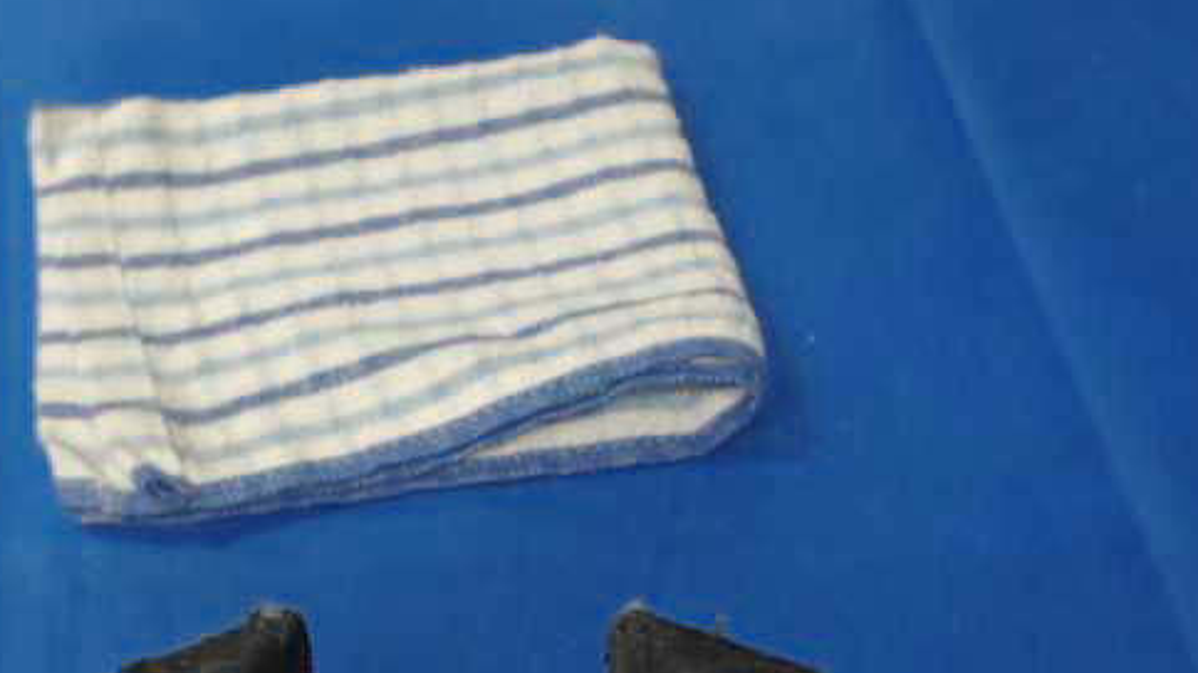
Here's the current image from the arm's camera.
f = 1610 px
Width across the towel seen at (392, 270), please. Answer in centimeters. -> My estimate is 18.2 cm.
